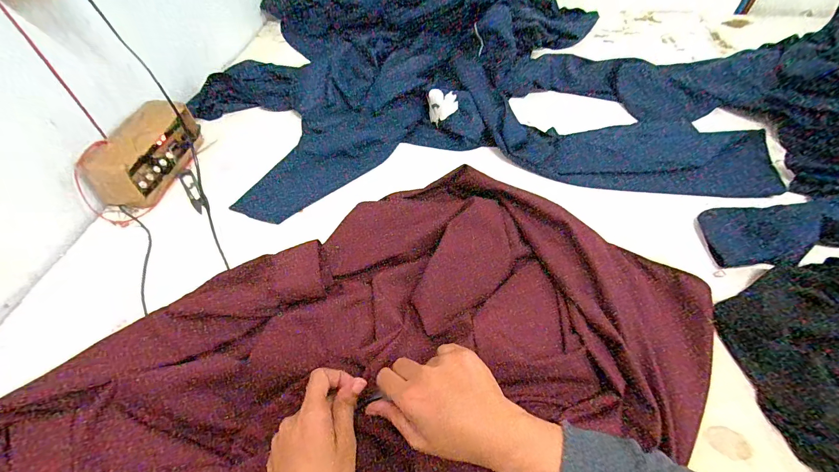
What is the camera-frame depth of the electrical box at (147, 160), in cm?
58.9
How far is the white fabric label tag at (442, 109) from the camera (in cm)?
67.9
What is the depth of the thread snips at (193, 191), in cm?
58.9
